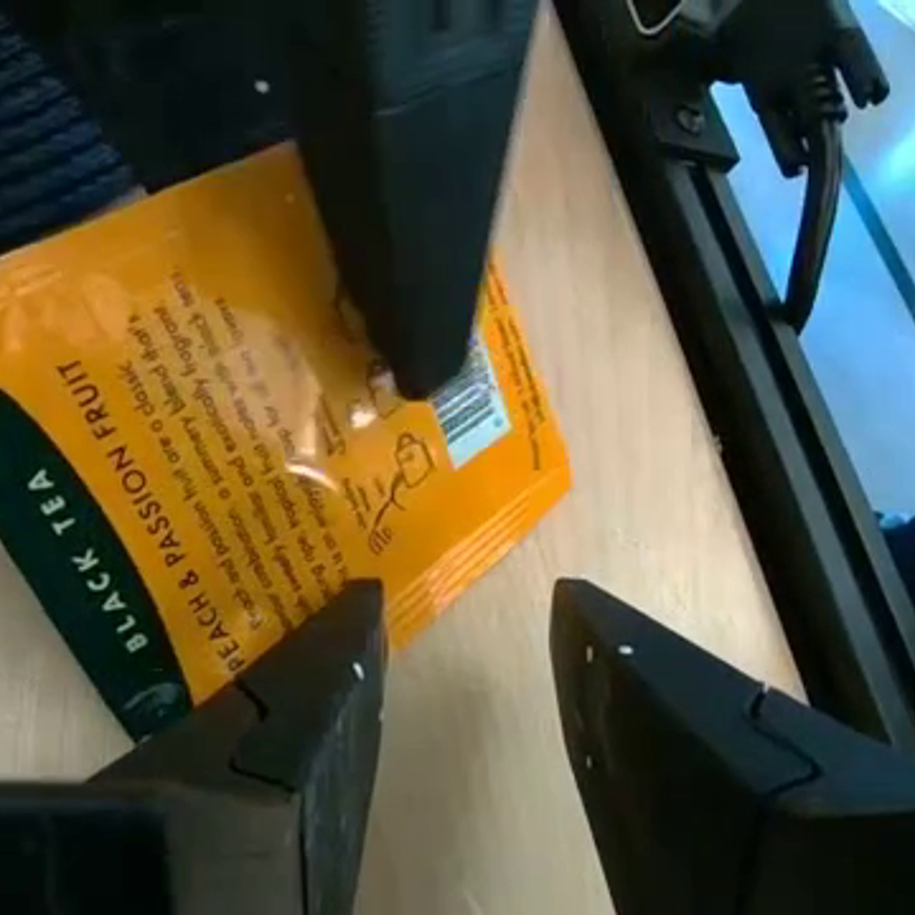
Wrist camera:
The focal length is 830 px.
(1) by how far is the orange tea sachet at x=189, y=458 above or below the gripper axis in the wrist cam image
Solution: Up by 2.5 cm.
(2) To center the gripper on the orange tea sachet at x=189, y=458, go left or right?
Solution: Left.
